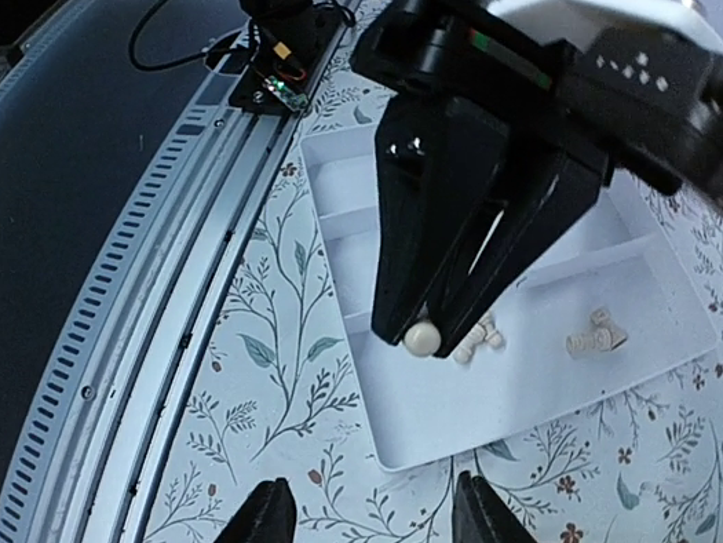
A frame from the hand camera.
Kindly provide the distance between the spot at pixel x=445, y=441 and the white tray seen at x=431, y=443. [inches] Number only.

0.4

From where this photo was taken, how far away is the white tray seen at x=431, y=443 in inches? Number only.

11.4

Please verify whether the lens is less than 9 inches from the spot at pixel x=445, y=441.

No.

Give the depth of the spot at pixel x=694, y=83 relative to the camera. [inches] Number only.

2.1

How far are the spot at pixel x=305, y=37 and the spot at pixel x=371, y=412 from each other in inches? Number only.

14.3

Estimate the true distance between the spot at pixel x=157, y=212 and the spot at pixel x=694, y=83. [inches] Number only.

15.8

i need the depth for the spot at pixel x=707, y=437
[inches] Number only.

10.9

